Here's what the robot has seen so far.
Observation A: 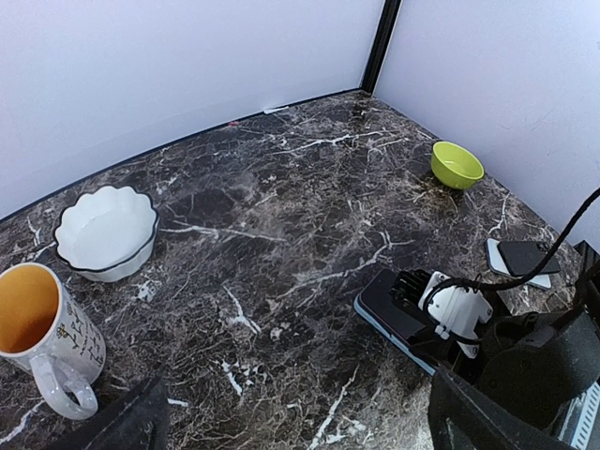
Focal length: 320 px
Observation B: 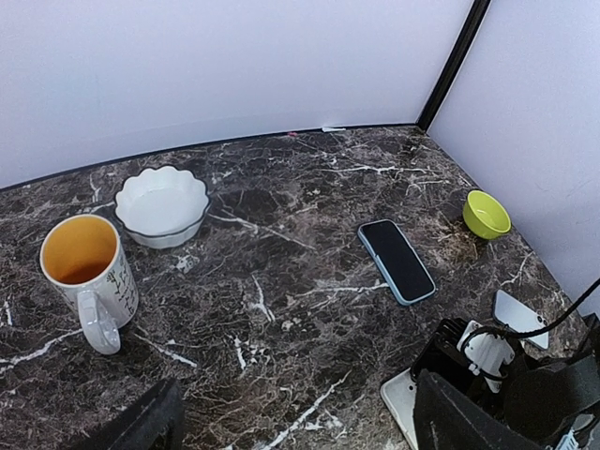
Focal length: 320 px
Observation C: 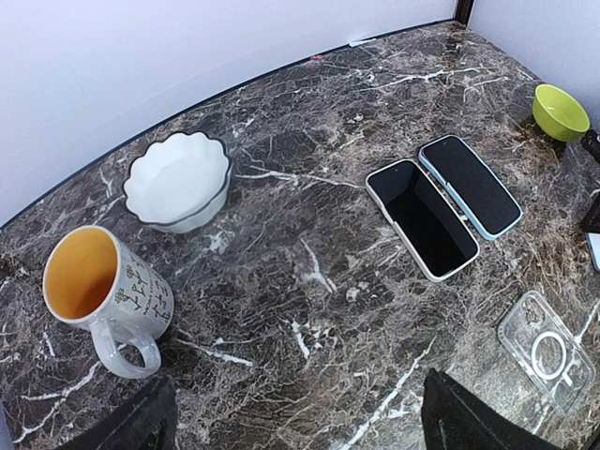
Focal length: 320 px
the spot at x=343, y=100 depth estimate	461 millimeters
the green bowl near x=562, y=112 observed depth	406 millimeters
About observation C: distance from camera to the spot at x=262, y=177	400 millimeters
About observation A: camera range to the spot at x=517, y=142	614 millimeters
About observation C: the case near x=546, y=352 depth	263 millimeters
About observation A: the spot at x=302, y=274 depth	397 millimeters
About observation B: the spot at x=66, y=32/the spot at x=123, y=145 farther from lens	the spot at x=123, y=145
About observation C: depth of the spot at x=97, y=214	397 millimeters
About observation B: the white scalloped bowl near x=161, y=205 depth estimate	457 millimeters
